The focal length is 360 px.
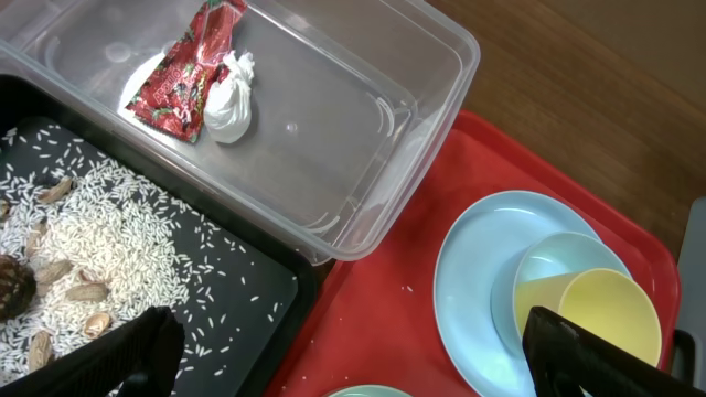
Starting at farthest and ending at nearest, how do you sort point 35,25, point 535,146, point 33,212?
point 535,146 → point 35,25 → point 33,212

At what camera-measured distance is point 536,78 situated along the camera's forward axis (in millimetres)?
393

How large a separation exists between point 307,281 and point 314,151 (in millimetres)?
112

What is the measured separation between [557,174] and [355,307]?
0.763 ft

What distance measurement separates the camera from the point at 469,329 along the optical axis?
11.71 inches

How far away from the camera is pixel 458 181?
336mm

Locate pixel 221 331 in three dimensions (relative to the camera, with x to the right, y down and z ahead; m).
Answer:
(-0.098, 0.097, 0.262)

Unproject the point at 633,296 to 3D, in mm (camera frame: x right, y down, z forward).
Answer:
(187, 65, 237)

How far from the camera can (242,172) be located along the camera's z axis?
29.6cm

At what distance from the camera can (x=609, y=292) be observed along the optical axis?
24.0 cm

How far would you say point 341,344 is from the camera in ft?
0.909

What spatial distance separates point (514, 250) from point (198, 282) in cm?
27.0

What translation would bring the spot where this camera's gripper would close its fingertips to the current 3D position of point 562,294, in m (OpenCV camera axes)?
(0.133, 0.027, 0.130)

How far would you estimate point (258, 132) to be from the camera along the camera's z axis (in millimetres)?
307

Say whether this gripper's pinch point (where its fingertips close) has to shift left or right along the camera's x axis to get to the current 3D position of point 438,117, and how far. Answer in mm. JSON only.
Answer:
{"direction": "right", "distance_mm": 56}

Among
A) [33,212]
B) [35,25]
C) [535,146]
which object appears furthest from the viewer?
[535,146]

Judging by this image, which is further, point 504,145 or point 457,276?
point 504,145

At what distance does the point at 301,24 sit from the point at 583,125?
0.317 meters

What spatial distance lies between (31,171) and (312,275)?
22.2cm

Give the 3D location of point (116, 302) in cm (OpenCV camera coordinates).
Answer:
(-16.9, 7.4, 25.1)

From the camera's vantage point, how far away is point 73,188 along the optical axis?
10.46 inches

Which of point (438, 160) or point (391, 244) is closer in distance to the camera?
point (391, 244)

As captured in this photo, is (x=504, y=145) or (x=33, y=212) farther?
(x=504, y=145)

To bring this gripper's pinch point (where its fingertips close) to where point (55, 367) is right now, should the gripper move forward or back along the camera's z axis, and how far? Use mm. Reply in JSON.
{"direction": "back", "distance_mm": 33}

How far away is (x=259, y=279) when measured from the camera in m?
0.277

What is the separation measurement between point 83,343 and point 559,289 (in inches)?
12.62

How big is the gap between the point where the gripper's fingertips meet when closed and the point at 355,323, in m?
0.199
